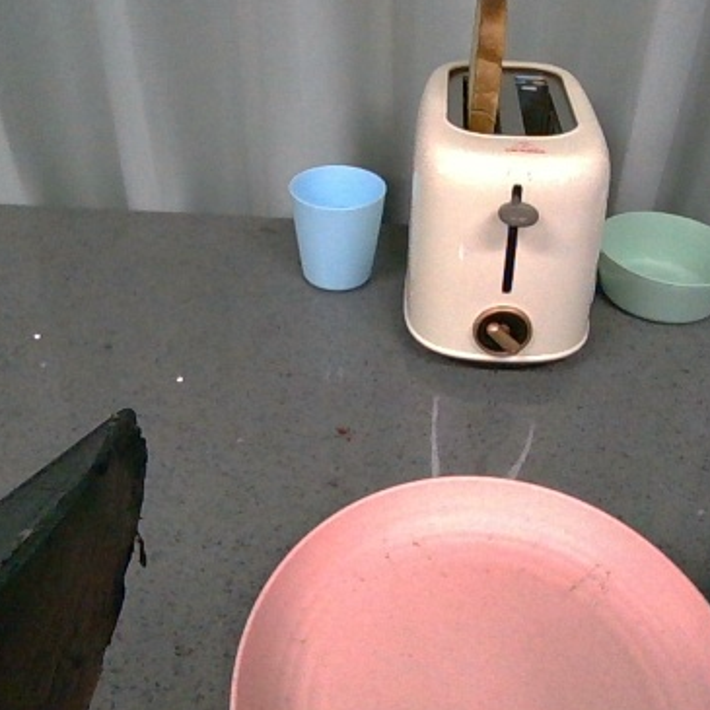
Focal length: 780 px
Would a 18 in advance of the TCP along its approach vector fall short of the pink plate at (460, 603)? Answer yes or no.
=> No.
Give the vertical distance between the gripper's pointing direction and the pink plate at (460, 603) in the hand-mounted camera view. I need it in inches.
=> down: 10.9
